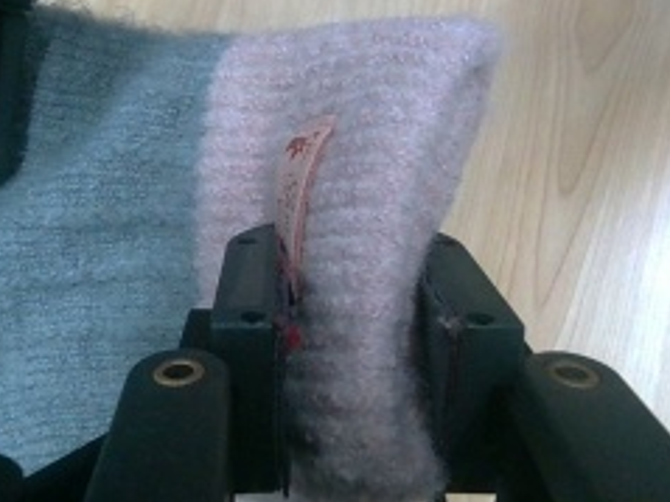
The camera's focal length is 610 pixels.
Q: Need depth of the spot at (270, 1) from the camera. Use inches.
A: roughly 13.0 inches
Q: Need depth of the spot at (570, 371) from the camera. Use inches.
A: roughly 3.0 inches
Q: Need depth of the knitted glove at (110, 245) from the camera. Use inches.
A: roughly 4.7 inches
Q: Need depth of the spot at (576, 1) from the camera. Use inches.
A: roughly 11.4 inches
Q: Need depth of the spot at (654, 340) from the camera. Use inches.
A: roughly 9.6 inches
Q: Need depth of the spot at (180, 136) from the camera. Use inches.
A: roughly 5.0 inches
